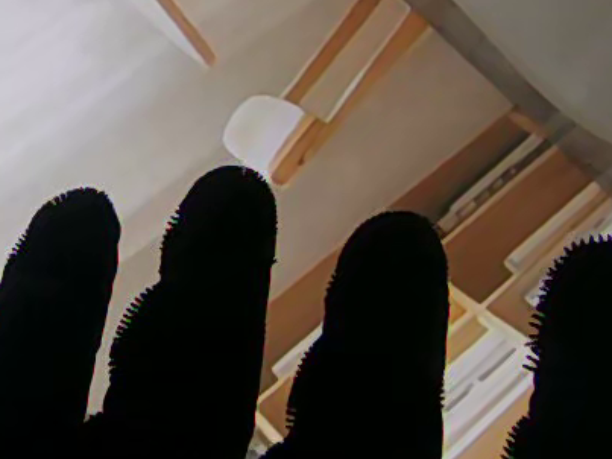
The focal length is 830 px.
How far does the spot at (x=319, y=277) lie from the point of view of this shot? 460mm
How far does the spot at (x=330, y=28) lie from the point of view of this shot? 508mm
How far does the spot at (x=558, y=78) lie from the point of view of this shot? 305mm
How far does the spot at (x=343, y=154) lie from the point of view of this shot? 486mm
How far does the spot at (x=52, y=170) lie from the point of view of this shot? 452mm
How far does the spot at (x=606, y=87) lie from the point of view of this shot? 298mm
